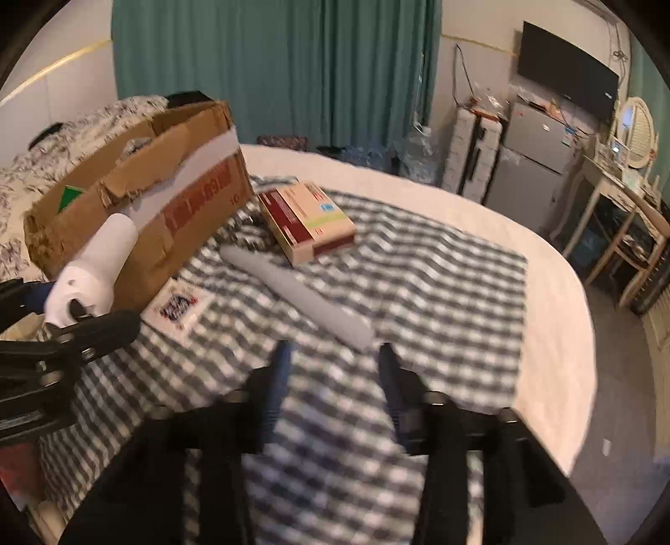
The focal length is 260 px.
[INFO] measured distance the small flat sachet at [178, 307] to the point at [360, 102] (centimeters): 205.0
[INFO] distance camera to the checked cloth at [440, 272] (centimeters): 24.1
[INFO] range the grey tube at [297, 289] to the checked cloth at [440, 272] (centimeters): 13.9
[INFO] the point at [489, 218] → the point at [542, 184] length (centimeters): 123.2
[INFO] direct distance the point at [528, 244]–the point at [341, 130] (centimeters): 205.1
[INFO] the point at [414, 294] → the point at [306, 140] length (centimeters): 187.9
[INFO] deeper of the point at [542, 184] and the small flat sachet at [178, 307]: point at [542, 184]
